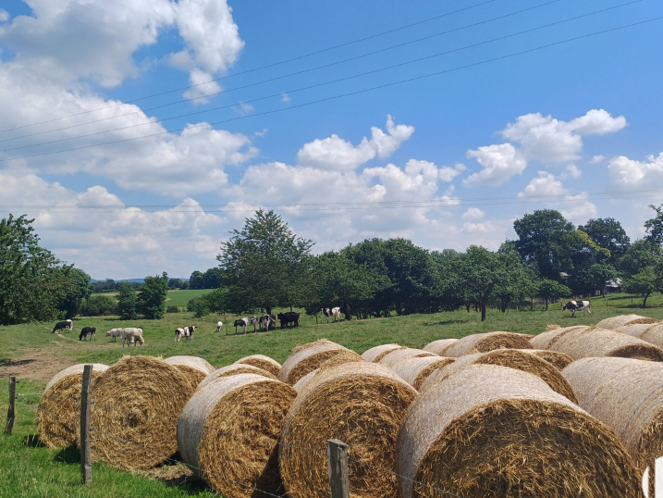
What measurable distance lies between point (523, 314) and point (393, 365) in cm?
3400

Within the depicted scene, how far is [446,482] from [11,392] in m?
9.07

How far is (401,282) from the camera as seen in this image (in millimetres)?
63571

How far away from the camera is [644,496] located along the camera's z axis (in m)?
4.42

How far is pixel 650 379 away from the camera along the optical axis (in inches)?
214

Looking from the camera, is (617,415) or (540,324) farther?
(540,324)

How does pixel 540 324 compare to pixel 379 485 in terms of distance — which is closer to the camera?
pixel 379 485

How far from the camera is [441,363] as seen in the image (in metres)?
8.18

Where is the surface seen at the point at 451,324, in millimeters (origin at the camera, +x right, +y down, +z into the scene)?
(7911, 4969, 32432)

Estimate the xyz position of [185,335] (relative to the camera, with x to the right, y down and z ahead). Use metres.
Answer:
(-11.14, 6.62, 38.03)

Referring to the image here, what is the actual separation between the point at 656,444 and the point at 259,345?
2216 centimetres

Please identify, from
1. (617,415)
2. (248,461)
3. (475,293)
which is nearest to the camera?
(617,415)

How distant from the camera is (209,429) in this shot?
678 centimetres

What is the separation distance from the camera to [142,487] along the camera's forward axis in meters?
6.70

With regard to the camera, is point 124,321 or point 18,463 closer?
point 18,463

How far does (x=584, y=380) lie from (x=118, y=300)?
257ft

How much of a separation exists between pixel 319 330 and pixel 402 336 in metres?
8.32

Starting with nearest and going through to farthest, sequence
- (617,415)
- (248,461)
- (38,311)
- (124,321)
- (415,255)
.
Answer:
1. (617,415)
2. (248,461)
3. (38,311)
4. (124,321)
5. (415,255)

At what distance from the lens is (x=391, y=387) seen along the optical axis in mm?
6037

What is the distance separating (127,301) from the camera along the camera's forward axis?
7174 cm

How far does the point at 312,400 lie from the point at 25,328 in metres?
50.3

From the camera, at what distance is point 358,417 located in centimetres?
596

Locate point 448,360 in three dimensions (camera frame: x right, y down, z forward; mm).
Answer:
(1979, 1879, 8304)
